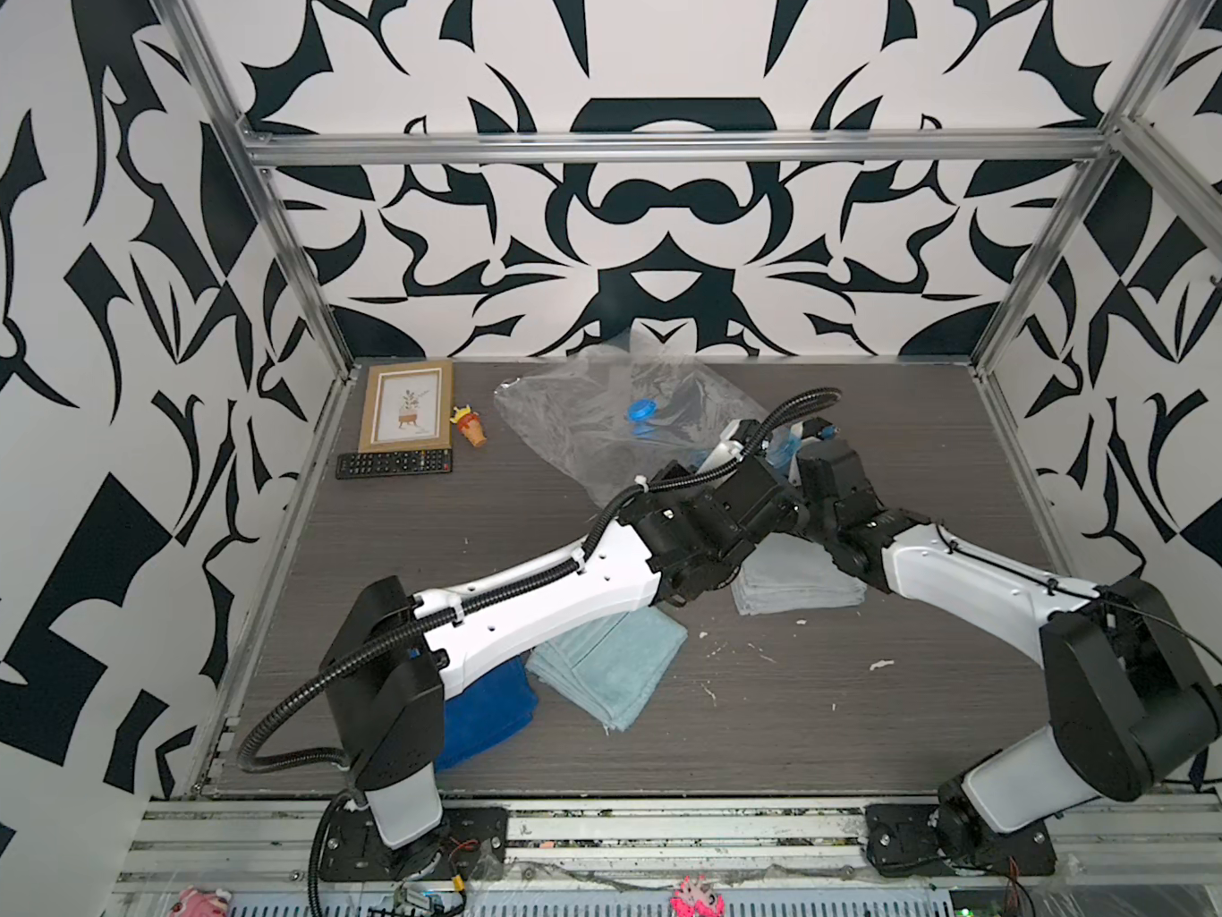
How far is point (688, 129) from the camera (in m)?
0.938
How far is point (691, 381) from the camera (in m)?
1.019
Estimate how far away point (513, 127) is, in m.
0.935
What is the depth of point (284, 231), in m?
1.030
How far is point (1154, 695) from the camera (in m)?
0.469
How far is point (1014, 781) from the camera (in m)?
0.592
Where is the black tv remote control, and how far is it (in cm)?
(347, 465), 105.1 cm
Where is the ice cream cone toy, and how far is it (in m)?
(464, 417), 1.103 m
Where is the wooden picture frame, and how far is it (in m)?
(408, 405), 1.145 m
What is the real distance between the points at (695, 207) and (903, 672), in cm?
72.7
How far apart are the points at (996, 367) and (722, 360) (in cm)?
50.4
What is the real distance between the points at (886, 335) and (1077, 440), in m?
0.358
